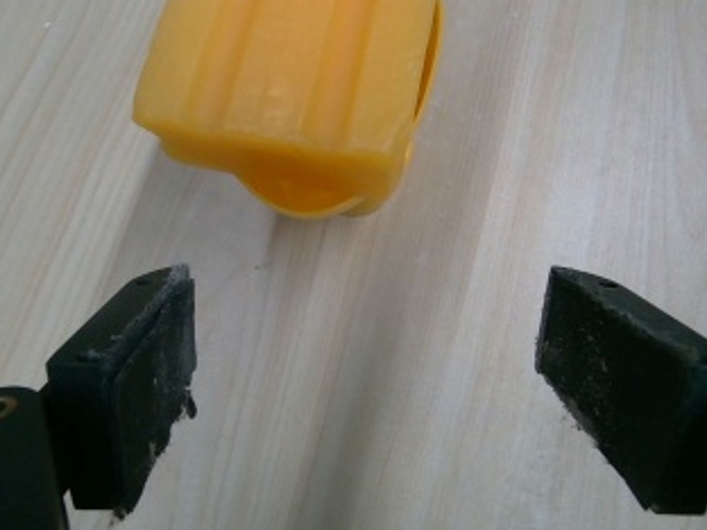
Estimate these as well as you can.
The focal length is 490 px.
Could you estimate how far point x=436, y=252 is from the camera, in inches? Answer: 7.8 in.
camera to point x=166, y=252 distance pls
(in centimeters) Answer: 20.1 cm.
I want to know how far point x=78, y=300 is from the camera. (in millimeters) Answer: 198 mm.
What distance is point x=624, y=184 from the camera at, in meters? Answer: 0.203 m.
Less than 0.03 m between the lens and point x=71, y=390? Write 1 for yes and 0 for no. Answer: 0
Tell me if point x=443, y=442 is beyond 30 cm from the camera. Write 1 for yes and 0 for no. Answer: 0
